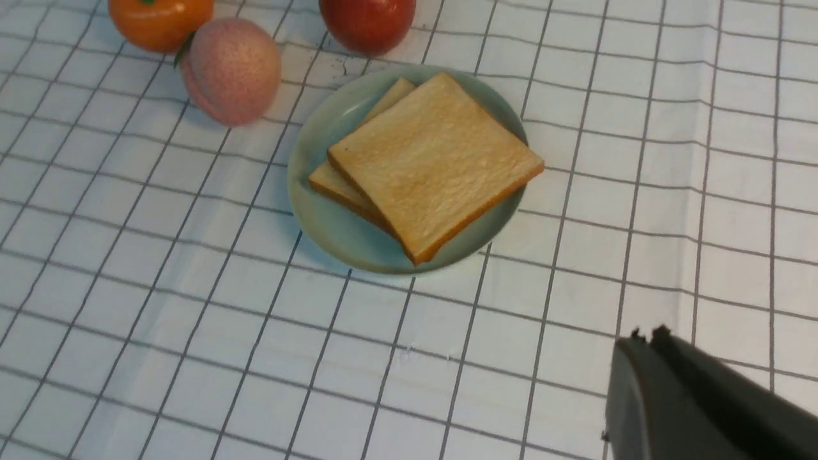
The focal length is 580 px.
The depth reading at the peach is 43.6 cm.
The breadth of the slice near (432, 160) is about 11.1 cm.
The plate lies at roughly 43.5 cm from the camera.
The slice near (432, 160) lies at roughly 41.6 cm from the camera.
